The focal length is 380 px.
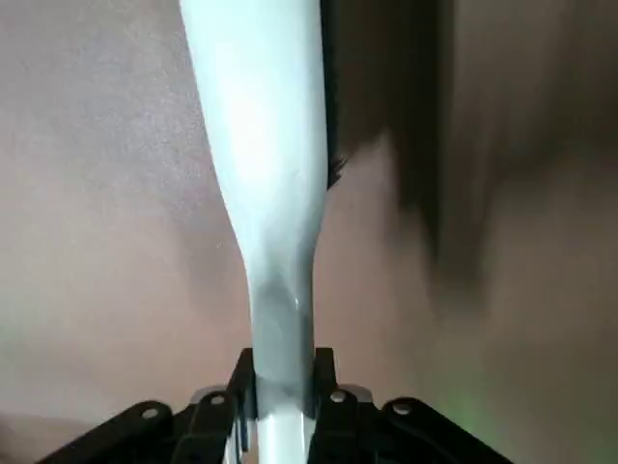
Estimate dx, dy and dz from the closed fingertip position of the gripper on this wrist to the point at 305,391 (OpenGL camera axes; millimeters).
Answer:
(7, 0, 27)

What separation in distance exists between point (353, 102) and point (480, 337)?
16.5 cm

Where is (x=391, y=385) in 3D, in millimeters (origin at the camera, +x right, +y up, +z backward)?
(60, -112, -276)

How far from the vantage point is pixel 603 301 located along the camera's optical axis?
0.20m

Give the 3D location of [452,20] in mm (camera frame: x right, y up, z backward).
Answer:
(54, 81, -142)

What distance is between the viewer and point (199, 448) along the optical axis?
81 millimetres

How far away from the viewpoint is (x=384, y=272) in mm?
217

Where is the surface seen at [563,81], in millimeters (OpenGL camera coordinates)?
(100, 60, -147)

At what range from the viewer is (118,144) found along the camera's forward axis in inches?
7.85

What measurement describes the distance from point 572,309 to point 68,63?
0.963 feet

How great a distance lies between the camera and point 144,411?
103mm

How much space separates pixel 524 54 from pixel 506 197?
0.208ft

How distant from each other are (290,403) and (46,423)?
1.476 ft

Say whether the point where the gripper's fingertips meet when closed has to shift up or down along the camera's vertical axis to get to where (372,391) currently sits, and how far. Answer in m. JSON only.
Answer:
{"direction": "down", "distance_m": 0.065}

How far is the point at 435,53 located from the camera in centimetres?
14.9

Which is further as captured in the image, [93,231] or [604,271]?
[93,231]

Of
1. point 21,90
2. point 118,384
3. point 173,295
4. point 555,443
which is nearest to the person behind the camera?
point 21,90

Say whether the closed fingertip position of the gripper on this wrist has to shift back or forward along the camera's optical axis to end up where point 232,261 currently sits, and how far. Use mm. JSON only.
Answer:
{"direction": "forward", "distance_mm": 77}

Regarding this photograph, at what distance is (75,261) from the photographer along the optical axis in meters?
0.26

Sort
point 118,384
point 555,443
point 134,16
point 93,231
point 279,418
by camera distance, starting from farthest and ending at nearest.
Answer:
point 118,384 > point 555,443 > point 93,231 > point 134,16 > point 279,418

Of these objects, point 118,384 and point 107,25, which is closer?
point 107,25

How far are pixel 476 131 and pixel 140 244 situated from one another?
0.20m

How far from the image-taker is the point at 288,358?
0.13 m

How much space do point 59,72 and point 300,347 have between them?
0.18m

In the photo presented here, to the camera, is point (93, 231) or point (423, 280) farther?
point (93, 231)

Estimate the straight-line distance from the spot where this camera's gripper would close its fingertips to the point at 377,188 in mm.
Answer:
94

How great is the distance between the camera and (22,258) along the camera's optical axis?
0.27 meters
